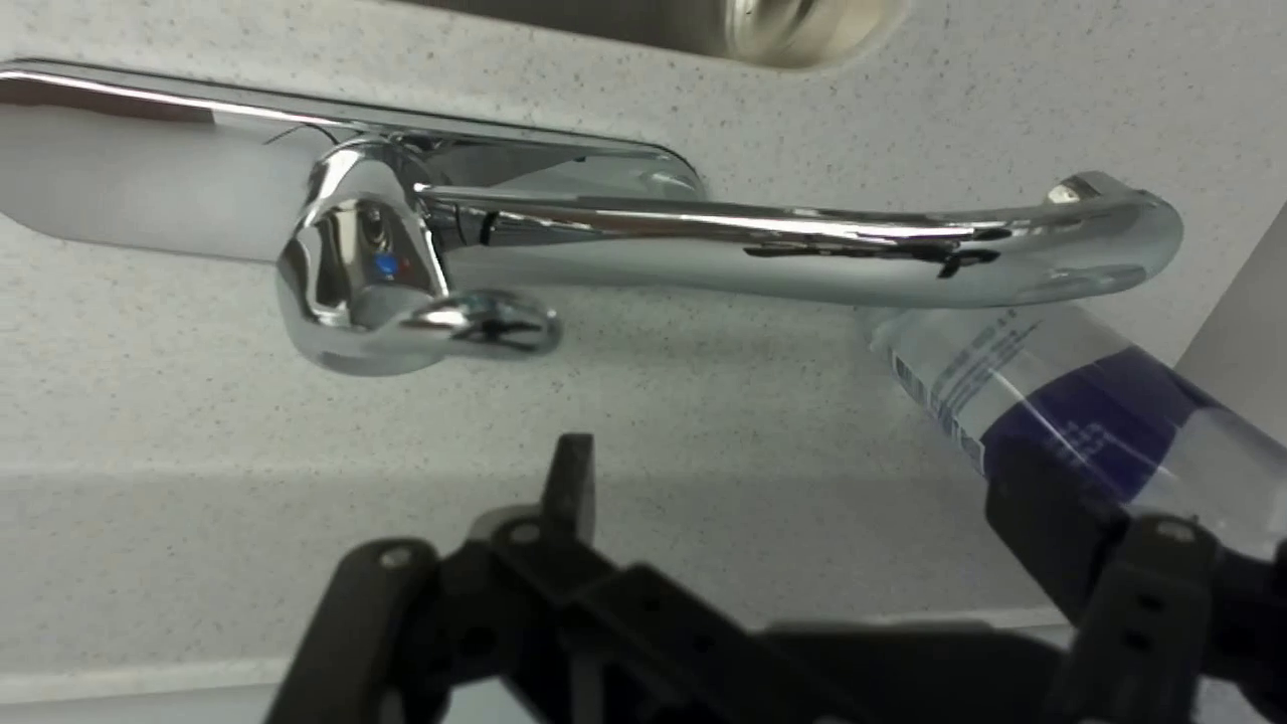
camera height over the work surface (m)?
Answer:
The lens's height over the work surface is 0.284 m.
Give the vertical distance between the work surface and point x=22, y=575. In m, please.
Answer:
Relative to the work surface, the height of point x=22, y=575 is 0.056 m.
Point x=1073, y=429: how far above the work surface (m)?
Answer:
Relative to the work surface, the height of point x=1073, y=429 is 0.116 m.
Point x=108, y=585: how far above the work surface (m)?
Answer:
Point x=108, y=585 is 0.062 m above the work surface.
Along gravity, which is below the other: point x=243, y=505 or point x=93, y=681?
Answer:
The one that's lower is point x=243, y=505.
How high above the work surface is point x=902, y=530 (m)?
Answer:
Relative to the work surface, the height of point x=902, y=530 is 0.045 m.
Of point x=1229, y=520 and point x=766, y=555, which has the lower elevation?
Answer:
Of point x=1229, y=520 and point x=766, y=555, point x=766, y=555 is lower.
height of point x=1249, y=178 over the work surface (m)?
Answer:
Point x=1249, y=178 is 0.000 m above the work surface.
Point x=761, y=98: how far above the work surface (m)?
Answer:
Measured up from the work surface, point x=761, y=98 is at 0.000 m.
